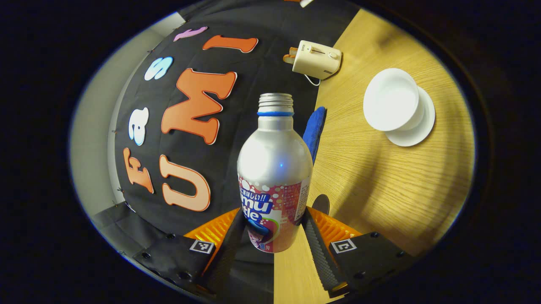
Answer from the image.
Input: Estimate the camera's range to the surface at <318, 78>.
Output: approximately 47.8cm
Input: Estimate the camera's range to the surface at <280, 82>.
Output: approximately 49.5cm
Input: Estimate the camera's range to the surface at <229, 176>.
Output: approximately 54.1cm
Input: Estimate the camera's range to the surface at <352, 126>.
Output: approximately 23.7cm
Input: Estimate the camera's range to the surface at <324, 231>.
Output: approximately 8.8cm
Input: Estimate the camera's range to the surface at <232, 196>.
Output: approximately 55.5cm
